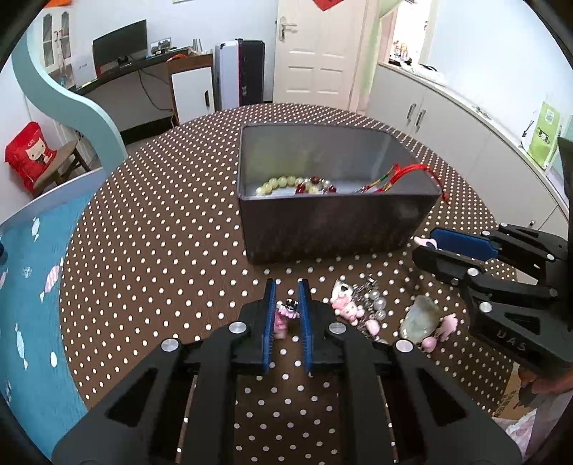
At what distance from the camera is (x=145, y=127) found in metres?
1.654

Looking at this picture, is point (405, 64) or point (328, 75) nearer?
point (405, 64)

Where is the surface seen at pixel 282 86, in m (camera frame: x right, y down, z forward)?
(-0.041, -1.366, 1.764)

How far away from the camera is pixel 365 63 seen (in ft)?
5.480

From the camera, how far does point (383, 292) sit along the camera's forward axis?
0.158 metres

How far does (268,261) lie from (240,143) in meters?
0.091

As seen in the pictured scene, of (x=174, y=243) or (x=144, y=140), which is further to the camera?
(x=144, y=140)

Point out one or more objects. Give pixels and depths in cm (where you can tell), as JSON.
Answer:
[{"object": "pink bear charm", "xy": [344, 304], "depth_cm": 14.3}, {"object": "pale green jade pendant", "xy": [417, 318], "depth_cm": 13.3}, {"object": "small pink charm", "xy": [282, 316], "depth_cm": 14.1}, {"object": "dark grey bin", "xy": [332, 229], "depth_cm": 14.5}, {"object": "silvery bead chain", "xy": [374, 304]}]

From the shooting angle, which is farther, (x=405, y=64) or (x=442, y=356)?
(x=405, y=64)

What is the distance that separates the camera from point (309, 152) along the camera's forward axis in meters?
0.201

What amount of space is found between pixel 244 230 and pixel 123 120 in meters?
2.356

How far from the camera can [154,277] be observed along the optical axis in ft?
0.499

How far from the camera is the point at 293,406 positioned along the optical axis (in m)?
0.104

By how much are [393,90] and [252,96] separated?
1034mm

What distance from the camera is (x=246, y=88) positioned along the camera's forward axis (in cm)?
137.8

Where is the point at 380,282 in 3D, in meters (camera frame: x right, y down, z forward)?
(0.076, 0.042, 0.163)

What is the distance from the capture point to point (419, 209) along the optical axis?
0.458 ft

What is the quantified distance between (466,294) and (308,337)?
97 millimetres
